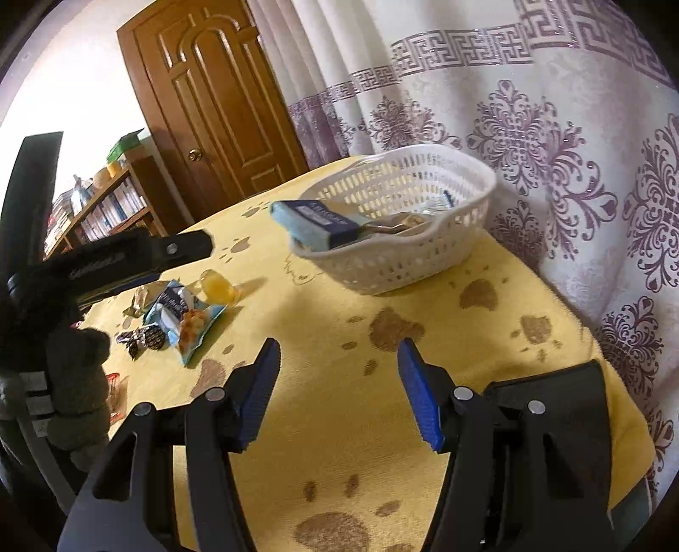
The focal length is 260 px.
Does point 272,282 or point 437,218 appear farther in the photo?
point 272,282

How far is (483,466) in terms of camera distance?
0.042m

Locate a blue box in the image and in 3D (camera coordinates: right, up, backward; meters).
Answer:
(316,221), at (-0.015, 0.042, -0.190)

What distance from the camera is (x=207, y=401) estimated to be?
6.8 cm

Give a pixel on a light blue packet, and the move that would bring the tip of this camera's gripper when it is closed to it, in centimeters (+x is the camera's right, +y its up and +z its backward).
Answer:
(191,322), offset (-15.0, -0.9, -10.6)

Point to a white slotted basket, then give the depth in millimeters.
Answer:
(467, 187), 204 millimeters

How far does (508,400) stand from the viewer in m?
0.102

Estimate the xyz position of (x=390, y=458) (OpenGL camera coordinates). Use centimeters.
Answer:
(3.0, -9.9, -11.7)

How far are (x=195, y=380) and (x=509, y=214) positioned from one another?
43.1cm

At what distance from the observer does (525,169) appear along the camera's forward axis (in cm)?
24.0

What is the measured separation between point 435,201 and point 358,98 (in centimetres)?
39.3

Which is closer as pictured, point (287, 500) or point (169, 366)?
point (287, 500)

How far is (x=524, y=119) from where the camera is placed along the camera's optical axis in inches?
7.82

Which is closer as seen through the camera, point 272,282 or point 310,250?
point 310,250

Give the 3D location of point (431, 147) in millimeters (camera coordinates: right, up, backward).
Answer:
(101, 140, -240)

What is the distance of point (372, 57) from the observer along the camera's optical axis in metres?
0.396

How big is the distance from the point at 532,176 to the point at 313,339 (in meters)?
0.314

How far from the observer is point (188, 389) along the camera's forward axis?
0.199 metres

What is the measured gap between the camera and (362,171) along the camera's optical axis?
277 mm

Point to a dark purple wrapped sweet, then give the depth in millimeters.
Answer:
(146, 337), 246 millimeters

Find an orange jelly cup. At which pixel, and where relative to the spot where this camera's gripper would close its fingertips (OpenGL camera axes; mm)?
(216,284), offset (-135, 29, -140)

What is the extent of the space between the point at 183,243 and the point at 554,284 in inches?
10.47
